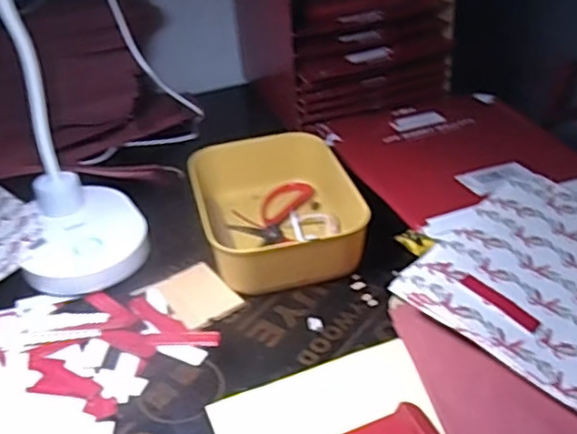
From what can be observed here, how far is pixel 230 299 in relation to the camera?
0.547 meters

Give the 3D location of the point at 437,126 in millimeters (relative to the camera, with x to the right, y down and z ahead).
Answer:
(170, -103, 734)

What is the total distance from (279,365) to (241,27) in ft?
1.961

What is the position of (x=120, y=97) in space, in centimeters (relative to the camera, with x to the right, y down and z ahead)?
(-20.0, -14.1, 76.3)

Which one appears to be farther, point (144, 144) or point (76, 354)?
point (144, 144)

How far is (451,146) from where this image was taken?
702mm

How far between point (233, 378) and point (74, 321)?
156mm

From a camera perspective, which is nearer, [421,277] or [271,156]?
[421,277]

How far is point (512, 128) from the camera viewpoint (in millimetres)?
720

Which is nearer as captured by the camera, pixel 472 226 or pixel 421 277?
pixel 421 277

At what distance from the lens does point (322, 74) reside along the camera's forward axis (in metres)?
0.748

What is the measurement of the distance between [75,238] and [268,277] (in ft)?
0.629

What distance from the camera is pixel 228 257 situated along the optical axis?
21.21 inches

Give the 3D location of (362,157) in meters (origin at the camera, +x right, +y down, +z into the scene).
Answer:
(0.078, -0.063, 0.686)

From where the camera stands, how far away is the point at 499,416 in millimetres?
420

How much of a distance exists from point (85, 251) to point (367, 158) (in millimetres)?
301

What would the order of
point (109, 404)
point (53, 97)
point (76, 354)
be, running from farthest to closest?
1. point (53, 97)
2. point (76, 354)
3. point (109, 404)

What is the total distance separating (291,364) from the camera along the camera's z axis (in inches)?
19.26

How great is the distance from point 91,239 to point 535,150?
0.457 m

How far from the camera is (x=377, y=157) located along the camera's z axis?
687 mm

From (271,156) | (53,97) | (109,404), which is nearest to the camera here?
(109,404)

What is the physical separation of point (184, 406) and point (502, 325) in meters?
0.231

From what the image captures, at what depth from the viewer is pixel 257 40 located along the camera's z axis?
37.81 inches
